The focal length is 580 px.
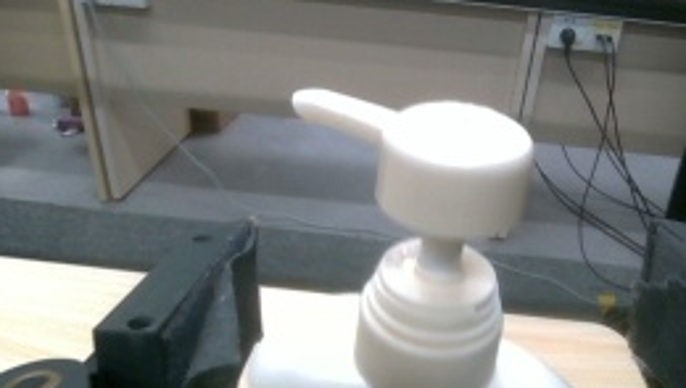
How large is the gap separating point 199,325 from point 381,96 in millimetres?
1499

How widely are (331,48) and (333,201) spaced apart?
549 mm

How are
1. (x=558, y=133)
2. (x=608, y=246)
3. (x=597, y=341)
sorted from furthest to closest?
1. (x=608, y=246)
2. (x=558, y=133)
3. (x=597, y=341)

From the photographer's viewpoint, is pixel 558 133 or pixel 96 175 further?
pixel 96 175

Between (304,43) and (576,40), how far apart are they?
68.6cm

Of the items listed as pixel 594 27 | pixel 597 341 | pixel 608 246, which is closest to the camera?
pixel 597 341

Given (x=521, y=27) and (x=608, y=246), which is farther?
(x=608, y=246)

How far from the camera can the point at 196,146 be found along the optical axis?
2181 mm

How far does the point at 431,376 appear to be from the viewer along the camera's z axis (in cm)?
9.2

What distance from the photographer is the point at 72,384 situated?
0.213 feet

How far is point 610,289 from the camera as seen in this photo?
154.9 centimetres

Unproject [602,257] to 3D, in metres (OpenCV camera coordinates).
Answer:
(0.777, 0.189, 1.635)

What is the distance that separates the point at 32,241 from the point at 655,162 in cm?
170.5

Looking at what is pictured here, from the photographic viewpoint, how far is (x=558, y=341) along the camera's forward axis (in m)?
0.416

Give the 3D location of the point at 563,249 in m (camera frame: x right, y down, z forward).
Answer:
(0.667, 0.167, 1.670)

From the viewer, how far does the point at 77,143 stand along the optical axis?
215.2 centimetres

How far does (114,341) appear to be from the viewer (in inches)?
2.71

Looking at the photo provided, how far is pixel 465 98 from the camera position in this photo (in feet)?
4.981

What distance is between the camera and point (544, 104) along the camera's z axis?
148.4cm

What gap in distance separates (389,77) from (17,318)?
1.211 metres

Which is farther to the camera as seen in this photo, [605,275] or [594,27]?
[605,275]

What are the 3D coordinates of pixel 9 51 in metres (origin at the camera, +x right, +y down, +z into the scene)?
(-0.888, -0.380, 1.638)

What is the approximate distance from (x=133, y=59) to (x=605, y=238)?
1473mm
